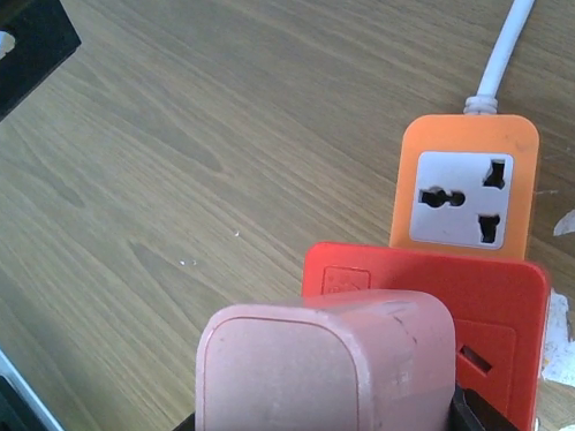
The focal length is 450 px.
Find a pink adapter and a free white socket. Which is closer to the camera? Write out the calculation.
Pink adapter: at (325, 391), depth ≈ 6.7 cm
Free white socket: at (463, 187), depth ≈ 16.2 cm
Depths: 6.7 < 16.2
Closer: pink adapter
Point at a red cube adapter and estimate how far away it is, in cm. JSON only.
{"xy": [494, 299], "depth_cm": 9.9}
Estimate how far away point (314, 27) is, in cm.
22.6
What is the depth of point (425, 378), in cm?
8.1
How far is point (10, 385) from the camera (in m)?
0.32
